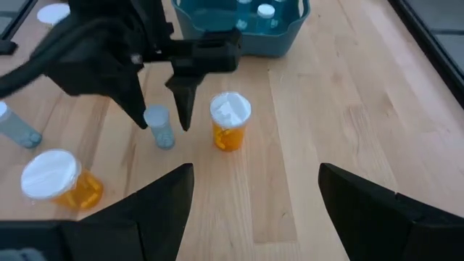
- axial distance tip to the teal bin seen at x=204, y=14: 15.5 in
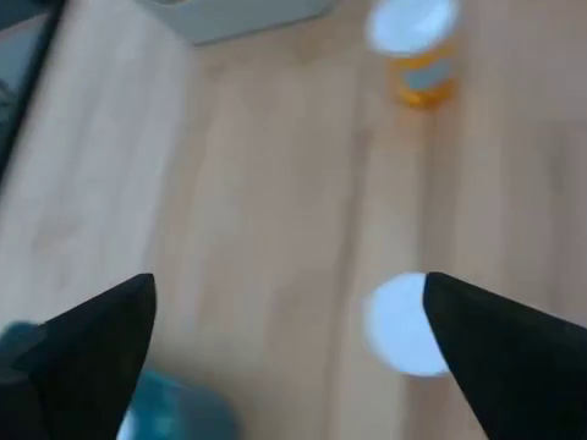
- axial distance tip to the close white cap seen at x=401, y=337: 2.1 in
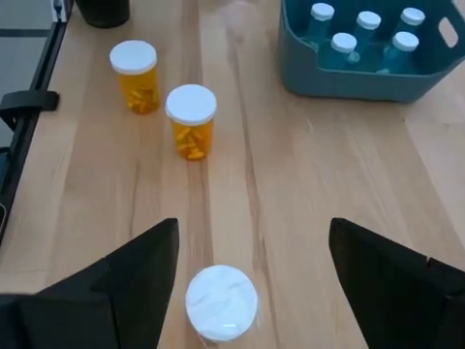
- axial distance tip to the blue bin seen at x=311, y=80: 10.6 in
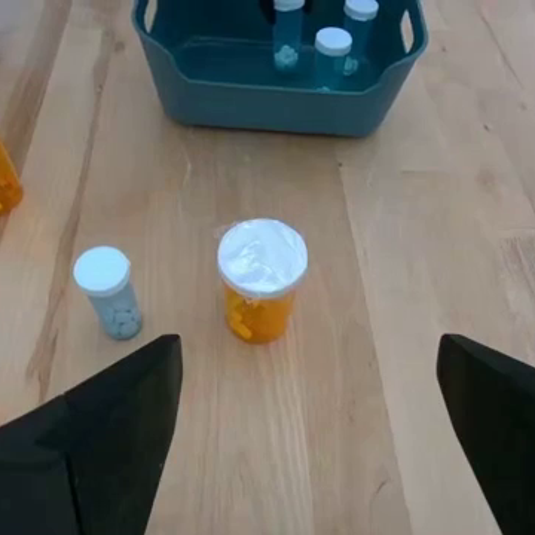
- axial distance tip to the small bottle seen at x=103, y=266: 4.9 in
